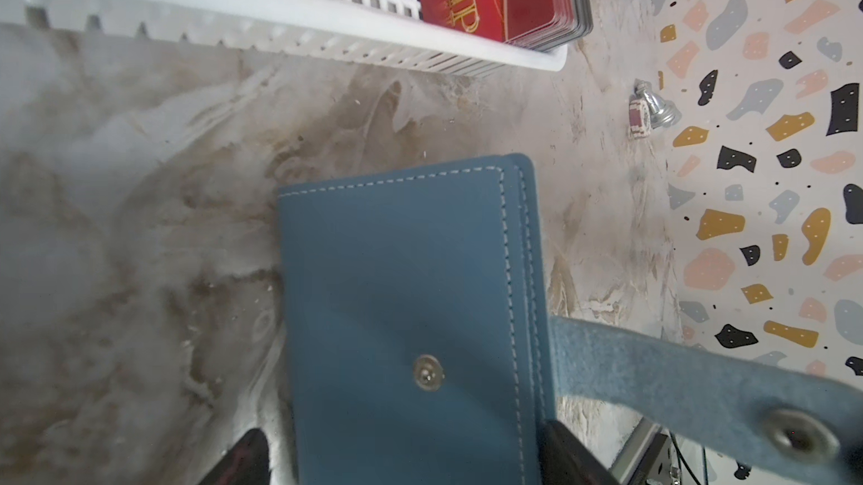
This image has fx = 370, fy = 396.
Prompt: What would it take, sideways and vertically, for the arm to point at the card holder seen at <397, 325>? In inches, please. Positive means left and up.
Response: (+0.0, +0.9)

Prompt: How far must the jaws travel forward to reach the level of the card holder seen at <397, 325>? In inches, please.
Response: 0.7

